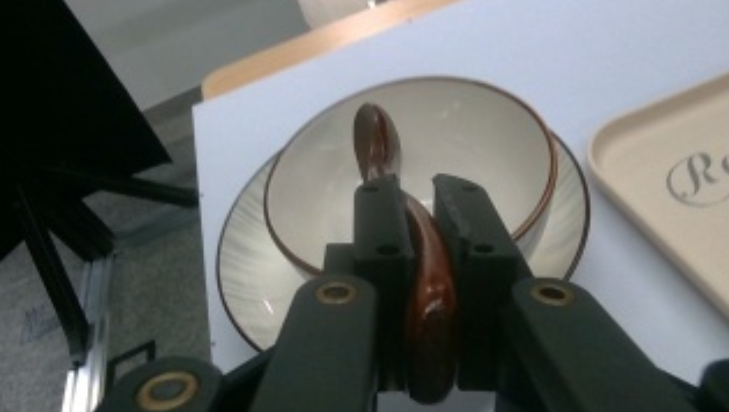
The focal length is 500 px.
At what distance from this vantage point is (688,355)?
18.9cm

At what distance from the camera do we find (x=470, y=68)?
36.6 centimetres

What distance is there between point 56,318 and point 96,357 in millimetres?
222

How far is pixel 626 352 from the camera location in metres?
0.062

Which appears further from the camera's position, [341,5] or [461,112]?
[341,5]

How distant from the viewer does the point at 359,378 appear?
60mm

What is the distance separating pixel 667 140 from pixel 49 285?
4.194 ft

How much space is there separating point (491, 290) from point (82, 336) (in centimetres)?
131.6

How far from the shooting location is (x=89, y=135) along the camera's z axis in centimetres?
124.3

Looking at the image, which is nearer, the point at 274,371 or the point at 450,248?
the point at 274,371

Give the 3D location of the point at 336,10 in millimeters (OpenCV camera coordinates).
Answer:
(-110, -790, 2080)

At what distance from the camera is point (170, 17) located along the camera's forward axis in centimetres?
161.4

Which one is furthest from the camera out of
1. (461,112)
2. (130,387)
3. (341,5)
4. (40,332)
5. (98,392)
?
(341,5)

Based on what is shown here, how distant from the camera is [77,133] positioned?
122.6 centimetres

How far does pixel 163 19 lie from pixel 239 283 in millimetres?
1603

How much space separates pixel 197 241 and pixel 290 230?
120.6 centimetres

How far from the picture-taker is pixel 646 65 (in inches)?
12.43

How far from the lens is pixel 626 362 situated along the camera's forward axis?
6.0 centimetres

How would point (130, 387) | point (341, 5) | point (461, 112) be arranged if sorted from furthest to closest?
1. point (341, 5)
2. point (461, 112)
3. point (130, 387)

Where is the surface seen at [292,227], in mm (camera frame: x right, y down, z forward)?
(-30, 9, 213)

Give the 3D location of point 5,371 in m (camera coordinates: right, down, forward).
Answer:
(-0.856, 0.396, 1.202)

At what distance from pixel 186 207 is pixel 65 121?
33.7 centimetres

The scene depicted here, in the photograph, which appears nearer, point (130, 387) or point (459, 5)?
point (130, 387)
